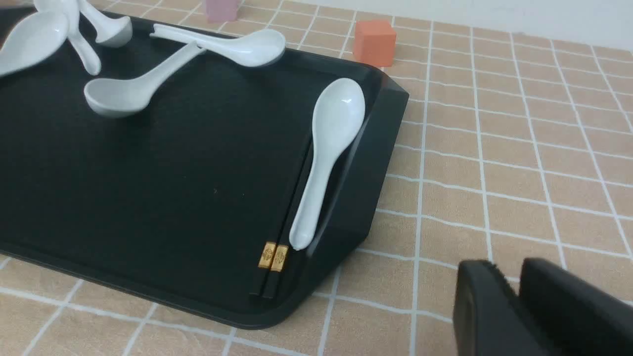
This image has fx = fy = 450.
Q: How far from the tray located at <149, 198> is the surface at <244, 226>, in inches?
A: 2.8 inches
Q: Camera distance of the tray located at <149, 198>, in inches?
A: 12.2 inches
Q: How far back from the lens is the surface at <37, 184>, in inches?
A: 12.2 inches
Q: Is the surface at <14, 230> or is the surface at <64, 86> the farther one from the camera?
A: the surface at <64, 86>
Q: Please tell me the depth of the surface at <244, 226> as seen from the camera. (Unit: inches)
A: 11.7 inches
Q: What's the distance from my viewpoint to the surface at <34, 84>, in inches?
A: 15.3 inches
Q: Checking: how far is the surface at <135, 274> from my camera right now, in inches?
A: 10.5 inches
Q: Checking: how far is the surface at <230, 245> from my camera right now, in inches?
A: 11.2 inches
